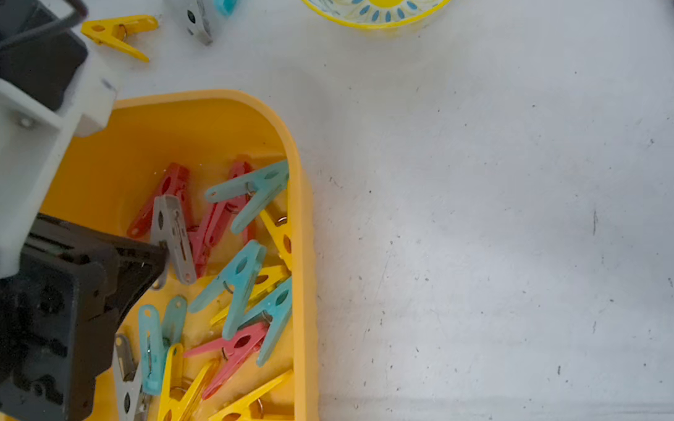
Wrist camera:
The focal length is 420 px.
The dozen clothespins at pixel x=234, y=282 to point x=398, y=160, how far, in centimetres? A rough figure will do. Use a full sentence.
Taking depth into account, the dozen clothespins at pixel x=234, y=282 and point x=398, y=160 are 13 cm apart.
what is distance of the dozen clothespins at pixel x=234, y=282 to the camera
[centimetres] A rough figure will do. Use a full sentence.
The distance between the lens and the dozen clothespins at pixel x=234, y=282 is 26 cm.
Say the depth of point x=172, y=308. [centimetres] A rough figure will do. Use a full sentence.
Along the camera's viewing axis, point x=172, y=308 is 29 cm out.
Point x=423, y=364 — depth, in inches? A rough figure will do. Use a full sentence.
From the viewpoint of this photo, point x=423, y=364 is 10 in away.
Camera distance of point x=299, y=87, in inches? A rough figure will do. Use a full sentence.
The distance between the lens and point x=299, y=87 is 12 in.
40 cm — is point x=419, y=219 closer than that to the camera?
Yes.
